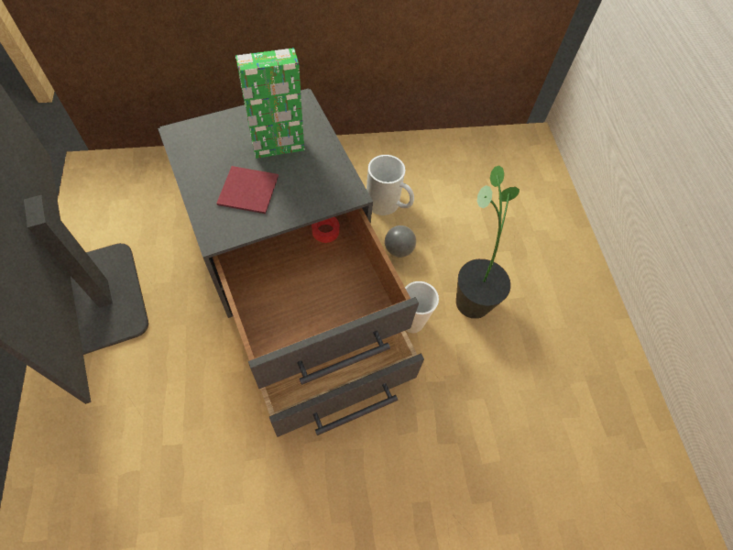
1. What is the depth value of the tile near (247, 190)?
It's roughly 0.877 meters from the lens.
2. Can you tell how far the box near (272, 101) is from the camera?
Close to 0.820 meters.
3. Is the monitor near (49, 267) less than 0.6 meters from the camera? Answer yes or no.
No
